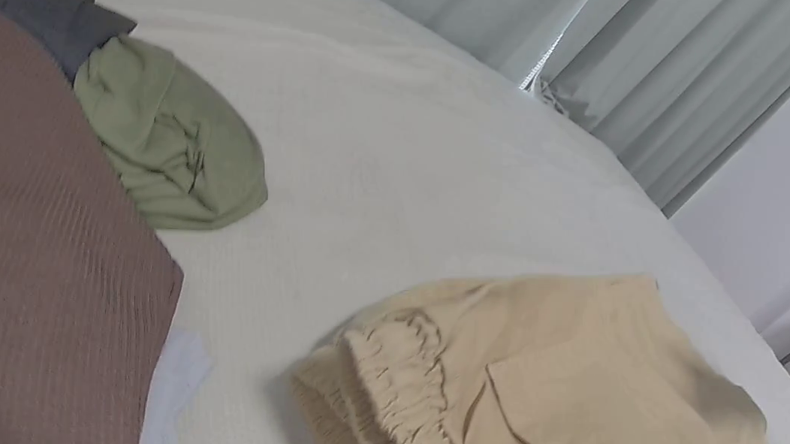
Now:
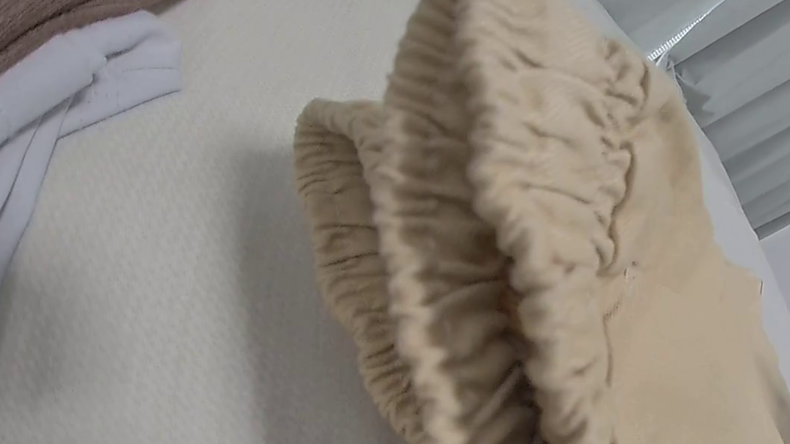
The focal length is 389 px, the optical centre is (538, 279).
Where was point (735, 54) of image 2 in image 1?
[600, 59]
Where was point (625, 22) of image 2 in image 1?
[492, 60]
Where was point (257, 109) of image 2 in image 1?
[259, 353]
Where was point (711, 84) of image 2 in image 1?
[586, 92]
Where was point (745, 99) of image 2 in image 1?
[620, 95]
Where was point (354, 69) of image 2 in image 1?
[295, 290]
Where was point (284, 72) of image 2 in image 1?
[259, 318]
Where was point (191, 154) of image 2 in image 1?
[242, 399]
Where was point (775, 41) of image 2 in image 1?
[633, 37]
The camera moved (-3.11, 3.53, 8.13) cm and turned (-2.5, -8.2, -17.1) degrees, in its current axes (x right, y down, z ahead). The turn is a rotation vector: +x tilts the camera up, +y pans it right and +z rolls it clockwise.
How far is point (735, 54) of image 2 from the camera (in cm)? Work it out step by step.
Match in image 1: (600, 59)
Lens distortion: too large to triangulate
Estimated depth ~ 114.1 cm
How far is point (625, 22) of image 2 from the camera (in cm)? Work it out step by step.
Match in image 1: (492, 60)
Lens distortion: too large to triangulate
Estimated depth ~ 106.3 cm
